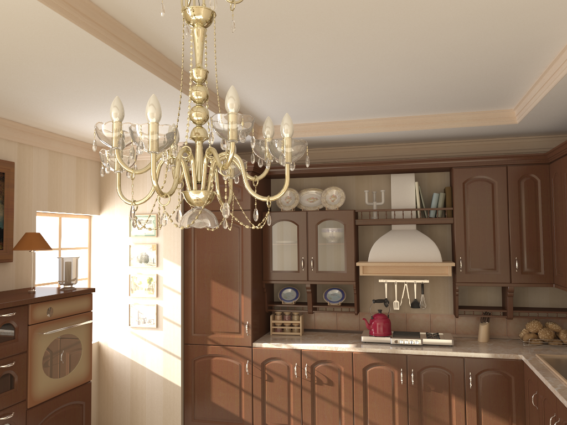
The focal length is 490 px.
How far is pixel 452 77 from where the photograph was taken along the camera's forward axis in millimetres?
2843

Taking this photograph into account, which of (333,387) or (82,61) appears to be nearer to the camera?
(82,61)

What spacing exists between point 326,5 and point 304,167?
7.64 ft

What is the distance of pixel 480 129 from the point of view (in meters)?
3.77

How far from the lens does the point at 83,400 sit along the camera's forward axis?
3.33 metres

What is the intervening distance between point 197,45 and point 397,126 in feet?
9.07

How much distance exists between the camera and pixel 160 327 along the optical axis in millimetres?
4146

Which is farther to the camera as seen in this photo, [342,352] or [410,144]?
[410,144]

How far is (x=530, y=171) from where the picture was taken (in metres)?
3.80

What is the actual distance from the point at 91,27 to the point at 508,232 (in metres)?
3.26

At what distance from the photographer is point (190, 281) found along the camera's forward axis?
13.6 ft

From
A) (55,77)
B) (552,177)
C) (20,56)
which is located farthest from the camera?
(552,177)

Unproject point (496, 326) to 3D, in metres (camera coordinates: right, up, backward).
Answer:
(1.77, -0.95, -4.08)

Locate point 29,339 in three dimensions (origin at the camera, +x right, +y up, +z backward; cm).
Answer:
(-148, -74, -286)

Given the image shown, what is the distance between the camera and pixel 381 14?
2023mm

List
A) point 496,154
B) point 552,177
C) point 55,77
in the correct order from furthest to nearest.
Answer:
point 496,154 → point 552,177 → point 55,77

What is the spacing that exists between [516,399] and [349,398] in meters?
1.18

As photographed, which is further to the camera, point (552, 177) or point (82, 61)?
point (552, 177)

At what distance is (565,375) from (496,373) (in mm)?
620

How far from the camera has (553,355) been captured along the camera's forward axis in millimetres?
3414

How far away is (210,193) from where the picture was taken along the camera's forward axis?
1.16m

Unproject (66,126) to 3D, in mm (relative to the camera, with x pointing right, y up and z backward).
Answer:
(-1554, 617, -3521)

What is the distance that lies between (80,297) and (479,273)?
297 centimetres
